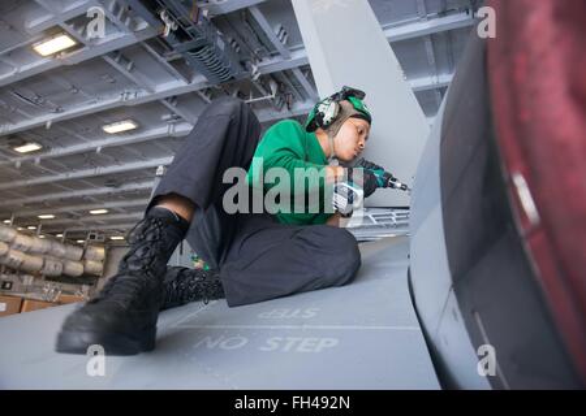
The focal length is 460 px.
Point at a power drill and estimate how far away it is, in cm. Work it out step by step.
Pixel: (356, 193)
Opposite edges: (332, 203), (392, 174)
Size in the image = sqrt((392 - 332)^2 + (203 - 174)^2) = 67 px
Real size: about 21.4 cm
Depth = focal length * real size / size in the image = 460 * 21.4 / 67 = 146.9 cm
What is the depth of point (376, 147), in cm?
216.0
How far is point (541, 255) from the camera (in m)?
0.517
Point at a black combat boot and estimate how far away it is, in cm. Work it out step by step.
Pixel: (128, 293)
Opposite edges: (85, 352), (176, 215)
Size in the image = sqrt((176 - 85)^2 + (352 - 215)^2) = 164 px
Real size: about 30.1 cm
Depth = focal length * real size / size in the image = 460 * 30.1 / 164 = 84.4 cm
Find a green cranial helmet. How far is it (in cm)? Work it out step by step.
Pixel: (334, 108)
Opposite edges: (305, 122), (365, 95)
Size in the image = sqrt((365 - 305)^2 + (122 - 95)^2) = 66 px
Real size: about 25.5 cm
Depth = focal length * real size / size in the image = 460 * 25.5 / 66 = 177.7 cm
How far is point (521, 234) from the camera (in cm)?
53.7
